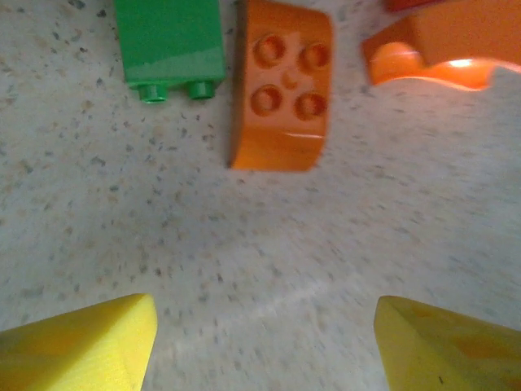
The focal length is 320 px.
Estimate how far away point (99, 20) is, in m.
0.105
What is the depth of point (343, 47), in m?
0.131
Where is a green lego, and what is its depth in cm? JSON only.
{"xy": [171, 38], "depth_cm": 9.8}
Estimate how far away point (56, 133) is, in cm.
10.5
